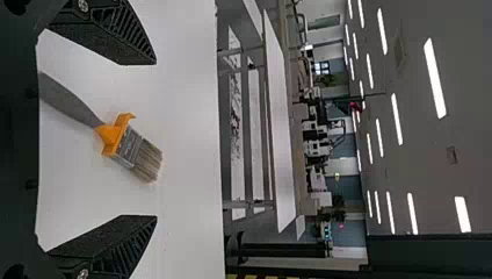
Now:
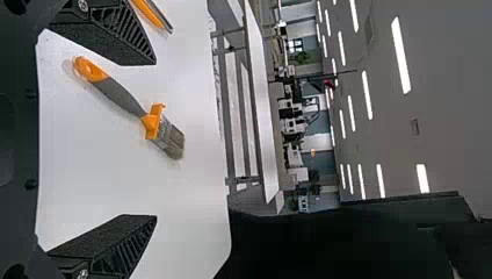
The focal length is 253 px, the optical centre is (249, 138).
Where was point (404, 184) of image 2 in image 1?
[441, 217]
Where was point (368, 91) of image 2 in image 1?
[398, 115]
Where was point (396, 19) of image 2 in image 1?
[428, 41]
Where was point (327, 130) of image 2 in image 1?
[354, 154]
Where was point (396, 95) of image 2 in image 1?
[429, 120]
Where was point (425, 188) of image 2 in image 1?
[465, 226]
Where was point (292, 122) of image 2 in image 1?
[316, 144]
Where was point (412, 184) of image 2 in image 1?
[450, 219]
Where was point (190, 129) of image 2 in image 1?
[178, 146]
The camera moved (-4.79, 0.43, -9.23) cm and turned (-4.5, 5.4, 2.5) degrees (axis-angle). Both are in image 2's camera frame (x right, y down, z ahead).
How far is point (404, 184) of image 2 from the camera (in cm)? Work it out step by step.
In image 1: (441, 217)
Lens distortion: small
With the camera's turn undone = (441, 217) rotated by (4.5, -5.4, -2.5) degrees = (405, 184)
Disparity in x = 405 − 404 = 1 px, too small to triangulate
Estimated depth ≈ 476.4 cm
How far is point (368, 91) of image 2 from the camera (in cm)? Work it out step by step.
In image 1: (398, 115)
Lens distortion: small
With the camera's turn undone = (398, 115) rotated by (4.5, -5.4, -2.5) degrees = (367, 91)
Disparity in x = 367 − 368 = -1 px, too small to triangulate
Estimated depth ≈ 653.5 cm
